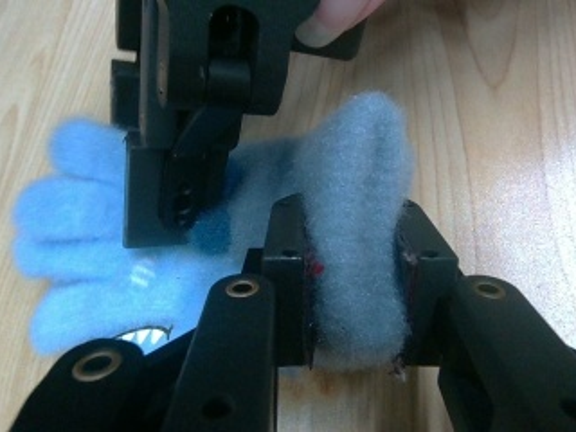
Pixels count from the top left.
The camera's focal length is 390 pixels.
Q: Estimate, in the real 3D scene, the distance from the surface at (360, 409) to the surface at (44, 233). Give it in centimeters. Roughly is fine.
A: 9
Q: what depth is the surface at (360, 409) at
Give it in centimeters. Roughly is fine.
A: 10
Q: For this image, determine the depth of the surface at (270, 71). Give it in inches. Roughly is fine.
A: 3
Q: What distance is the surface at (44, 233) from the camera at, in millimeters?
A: 105
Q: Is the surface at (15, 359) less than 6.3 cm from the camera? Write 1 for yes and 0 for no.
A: 0
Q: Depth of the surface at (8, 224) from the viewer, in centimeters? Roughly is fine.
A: 17
